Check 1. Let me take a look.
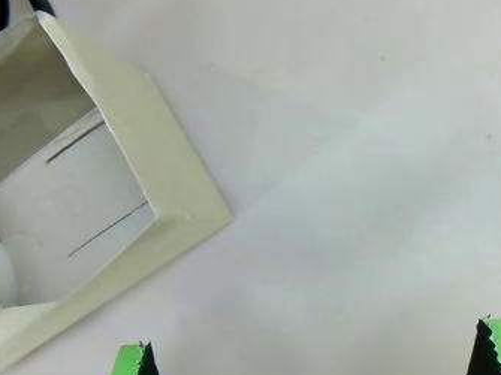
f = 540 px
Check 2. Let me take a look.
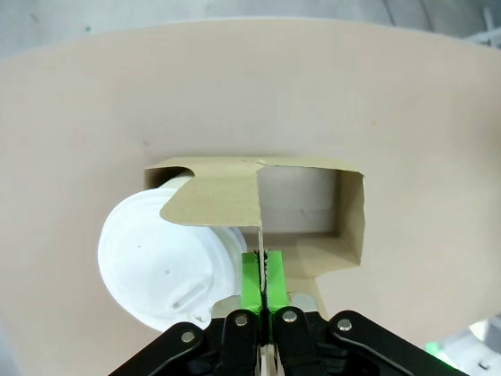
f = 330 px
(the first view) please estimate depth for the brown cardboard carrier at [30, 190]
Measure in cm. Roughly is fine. 27 centimetres from the camera.
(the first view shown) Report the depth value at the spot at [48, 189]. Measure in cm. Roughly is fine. 26 centimetres from the camera.
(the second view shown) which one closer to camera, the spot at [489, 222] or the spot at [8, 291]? The spot at [8, 291] is closest.
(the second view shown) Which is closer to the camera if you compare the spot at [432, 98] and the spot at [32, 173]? Should be the spot at [32, 173].
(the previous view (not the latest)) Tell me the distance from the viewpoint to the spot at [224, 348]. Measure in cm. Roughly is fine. About 24 centimetres from the camera.
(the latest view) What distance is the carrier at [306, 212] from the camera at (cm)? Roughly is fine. 47 centimetres, roughly.
